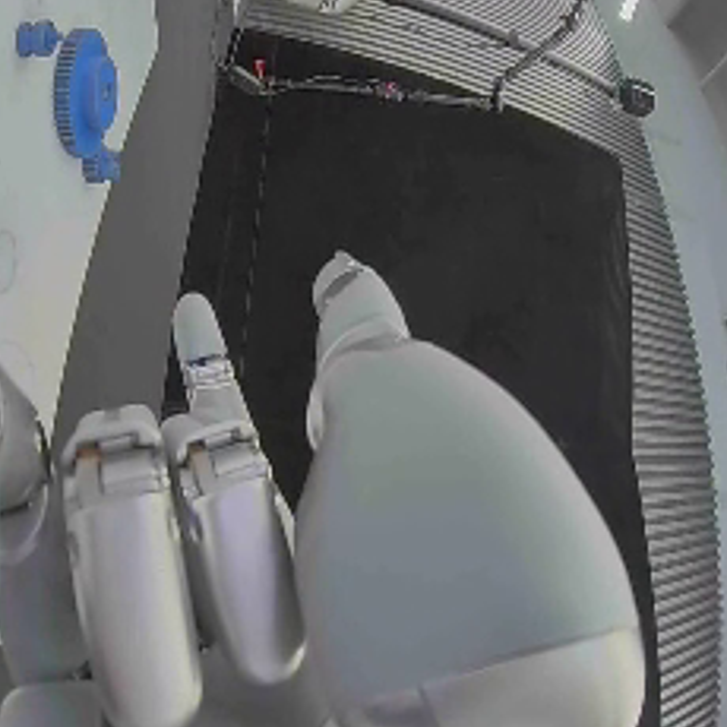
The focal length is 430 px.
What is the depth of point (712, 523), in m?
1.37
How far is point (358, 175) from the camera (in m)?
1.22
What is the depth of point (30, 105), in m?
0.17
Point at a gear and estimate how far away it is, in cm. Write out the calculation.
Position in the image: (83, 90)
Opposite edges: (85, 30), (85, 159)
Size in the image = 159 - 30 = 129 px
True size ≈ 6.2 cm
Depth = focal length · true size / size in the image = 430 · 6.2 / 129 = 20.7 cm
